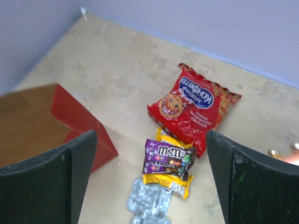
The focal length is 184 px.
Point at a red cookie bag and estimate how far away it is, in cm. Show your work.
Location: (193, 109)
Endpoints: (171, 136), (208, 80)
Size in pixels = √((208 − 171)² + (136 − 80)²) = 67 px
True size ≈ 20.1 cm
Distance = focal length × true size ÷ size in pixels = 184 × 20.1 ÷ 67 = 55.2 cm
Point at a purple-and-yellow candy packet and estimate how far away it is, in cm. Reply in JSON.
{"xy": [169, 159], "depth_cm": 45.6}
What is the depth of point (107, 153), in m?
0.47
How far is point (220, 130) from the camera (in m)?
0.55
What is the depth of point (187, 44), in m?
0.67
